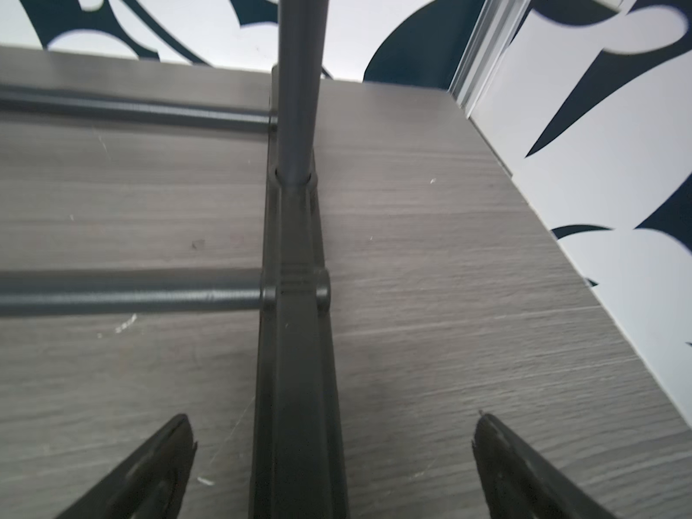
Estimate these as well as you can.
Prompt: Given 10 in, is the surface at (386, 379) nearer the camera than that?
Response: yes

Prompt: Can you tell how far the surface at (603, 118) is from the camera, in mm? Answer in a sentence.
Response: The range from the camera to the surface at (603, 118) is 292 mm.

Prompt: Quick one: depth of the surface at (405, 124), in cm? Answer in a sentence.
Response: From the lens, the surface at (405, 124) is about 34.1 cm away.

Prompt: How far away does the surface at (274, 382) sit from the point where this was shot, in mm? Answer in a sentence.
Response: Looking through the camera, the surface at (274, 382) is about 117 mm away.

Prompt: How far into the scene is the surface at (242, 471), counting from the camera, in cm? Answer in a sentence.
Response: The surface at (242, 471) has a depth from the camera of 12.8 cm.

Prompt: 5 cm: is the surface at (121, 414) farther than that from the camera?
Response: yes

